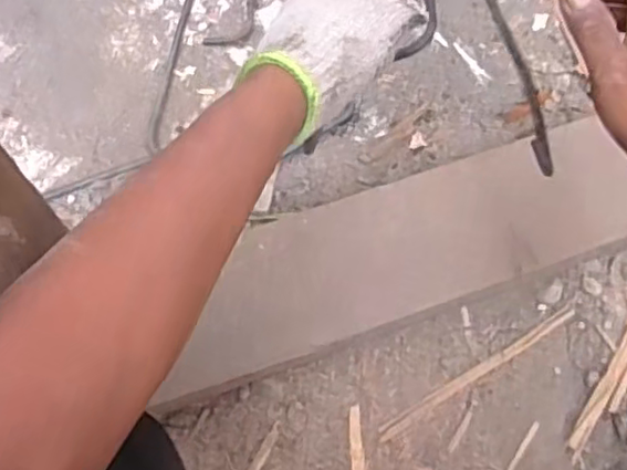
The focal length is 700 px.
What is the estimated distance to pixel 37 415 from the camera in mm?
263

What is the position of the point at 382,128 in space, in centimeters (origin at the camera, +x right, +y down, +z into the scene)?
(7.0, -11.3, 72.5)

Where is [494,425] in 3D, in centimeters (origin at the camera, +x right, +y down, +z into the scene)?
(15.7, 16.1, 65.9)

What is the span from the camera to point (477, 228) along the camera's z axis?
2.094 feet

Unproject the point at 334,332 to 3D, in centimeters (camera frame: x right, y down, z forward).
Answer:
(1.6, 7.8, 61.1)

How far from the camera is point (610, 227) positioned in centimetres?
63.4

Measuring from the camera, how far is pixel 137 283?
292 millimetres

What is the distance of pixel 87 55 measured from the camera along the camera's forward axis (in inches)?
28.82

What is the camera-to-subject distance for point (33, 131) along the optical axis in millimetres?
711

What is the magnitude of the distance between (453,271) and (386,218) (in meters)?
0.07

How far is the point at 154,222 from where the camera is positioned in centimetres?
30.4

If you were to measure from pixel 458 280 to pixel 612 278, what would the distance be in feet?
0.57

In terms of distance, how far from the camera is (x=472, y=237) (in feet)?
2.09

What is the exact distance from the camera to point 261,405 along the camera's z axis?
649 mm
